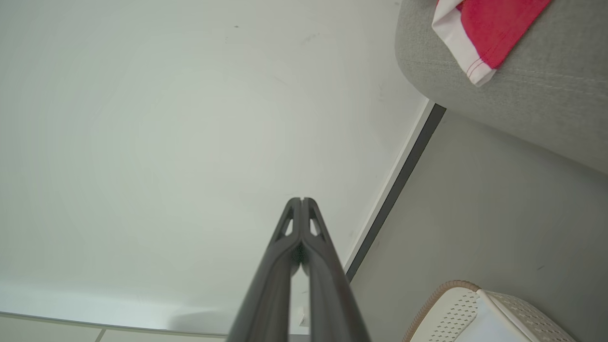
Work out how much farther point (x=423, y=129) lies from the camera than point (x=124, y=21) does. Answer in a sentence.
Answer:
The depth offset of point (x=423, y=129) relative to point (x=124, y=21) is 177 millimetres.
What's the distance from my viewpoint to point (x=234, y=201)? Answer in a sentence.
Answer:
The distance between the camera and point (x=234, y=201) comes out to 743 millimetres.
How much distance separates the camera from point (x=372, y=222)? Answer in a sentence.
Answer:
Relative to the camera, point (x=372, y=222) sits at a depth of 823 millimetres.
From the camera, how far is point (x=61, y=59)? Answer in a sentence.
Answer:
Point (x=61, y=59) is at a depth of 528 millimetres.
